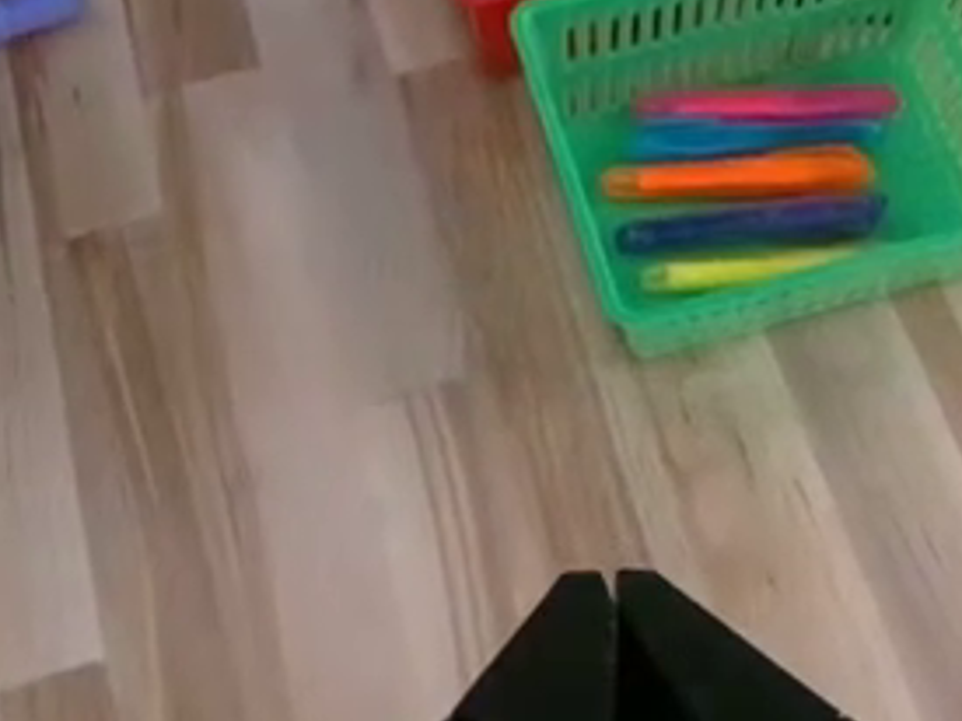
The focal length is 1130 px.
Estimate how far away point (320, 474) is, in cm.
35.2
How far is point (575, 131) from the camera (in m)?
0.386
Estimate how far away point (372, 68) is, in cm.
40.4
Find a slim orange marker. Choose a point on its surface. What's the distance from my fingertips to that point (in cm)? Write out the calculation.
Where the fingertips would meet: pixel (624, 609), depth ≈ 10.9 cm
Slim orange marker: pixel (827, 169), depth ≈ 37.0 cm
Forward = object depth - fingertip depth = 37.0 - 10.9 = 26.1 cm
Right of the fingertips ≈ 9.2 cm
Down from the fingertips ≈ -9.9 cm
Distance = √(forward² + right² + down²) = √(26.1² + 9.2² + (-9.9)²) = 29.4 cm
